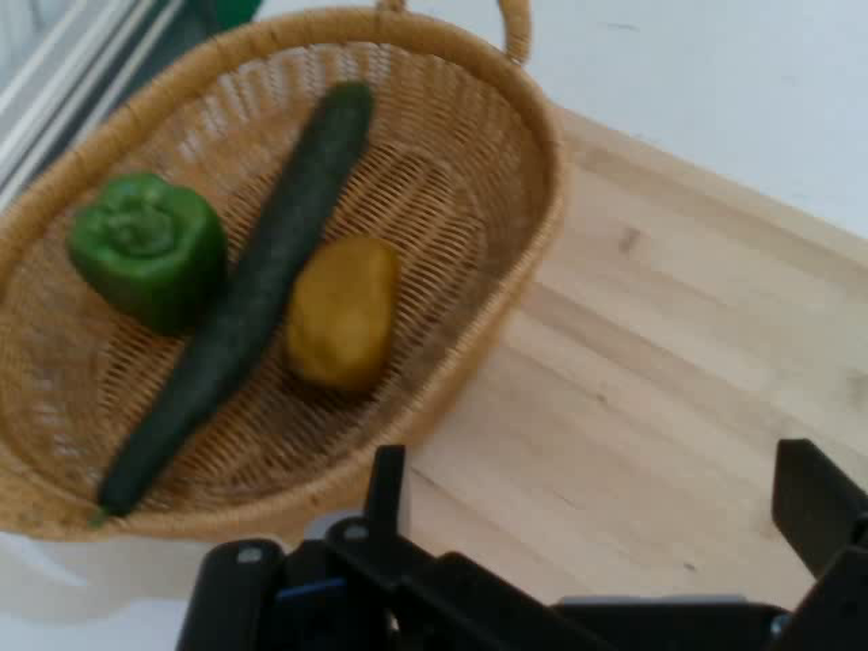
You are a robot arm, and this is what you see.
Depth of the basket @ (528, 258) from the viewer? (Unit: inches) No need to be exact.

16

What is the distance between the potato @ (342, 315) and the cucumber @ (252, 299), measured point to point? (Unit: inches) No need to be exact.

2

Give an estimate of the overall length of the potato @ (342, 315). (Unit: inches) No need to be exact.

3

Could you tell me how far apart the pepper @ (147, 247) and the basket @ (528, 258) really are? (Unit: inches) No need to be exact.

8

In the real world, how wide is the potato @ (342, 315)? (Unit: inches) No need to be exact.

2

